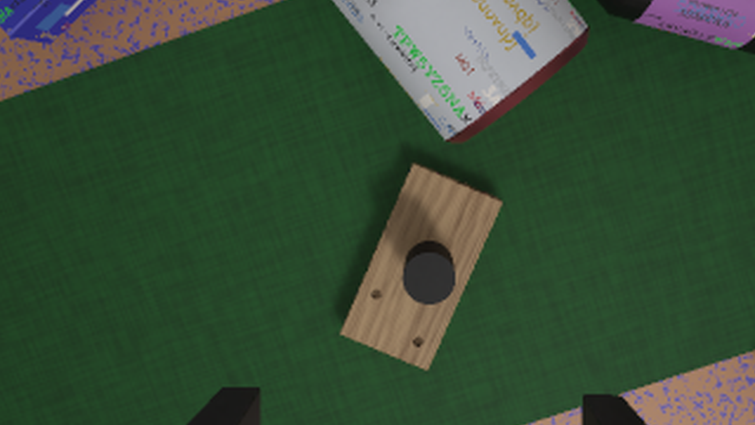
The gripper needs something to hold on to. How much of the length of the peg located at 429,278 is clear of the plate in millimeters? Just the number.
25
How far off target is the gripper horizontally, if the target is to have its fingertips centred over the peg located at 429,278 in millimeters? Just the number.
8
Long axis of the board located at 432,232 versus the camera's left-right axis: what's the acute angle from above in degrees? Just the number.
67
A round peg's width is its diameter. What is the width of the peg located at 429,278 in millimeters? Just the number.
23
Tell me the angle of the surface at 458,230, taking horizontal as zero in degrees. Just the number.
0
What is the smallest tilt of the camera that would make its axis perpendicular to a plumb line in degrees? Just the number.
80
